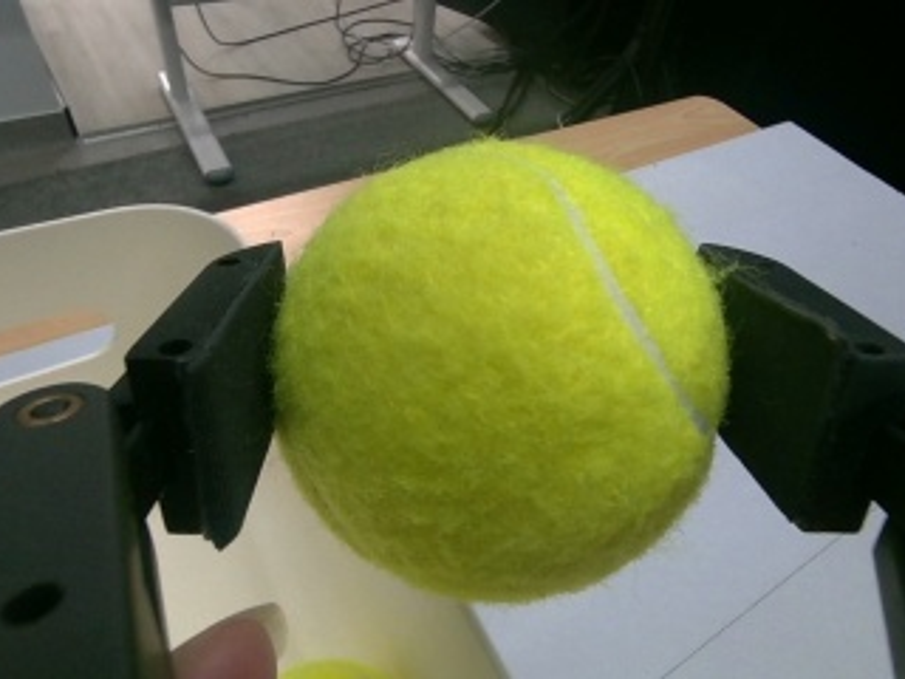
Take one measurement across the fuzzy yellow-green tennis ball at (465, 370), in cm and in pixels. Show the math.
Real span ≈ 6.7 cm
Edge pixels: (275, 370), (728, 370)
Apparent span = 728 − 275 = 453 px
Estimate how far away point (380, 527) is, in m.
0.086
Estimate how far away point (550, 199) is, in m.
0.082
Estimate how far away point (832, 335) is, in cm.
7.9
